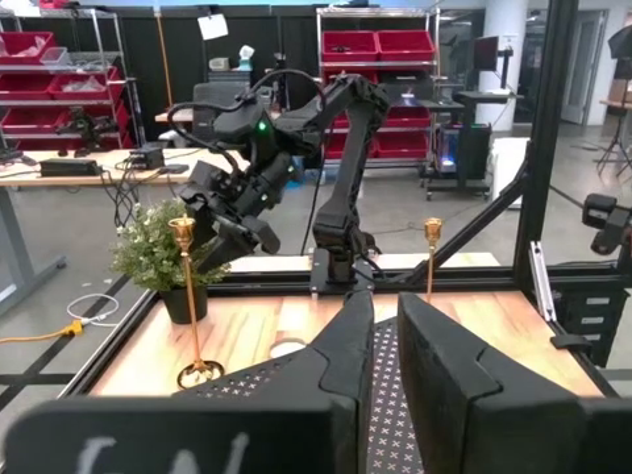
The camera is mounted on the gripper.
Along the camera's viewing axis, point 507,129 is 4548 millimetres out.
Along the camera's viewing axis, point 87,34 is 4268 millimetres out.
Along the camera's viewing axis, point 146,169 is 2331 millimetres out.
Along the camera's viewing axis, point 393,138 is 4726 millimetres out.
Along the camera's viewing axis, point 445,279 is 861 millimetres out.
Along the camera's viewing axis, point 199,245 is 626 millimetres out.
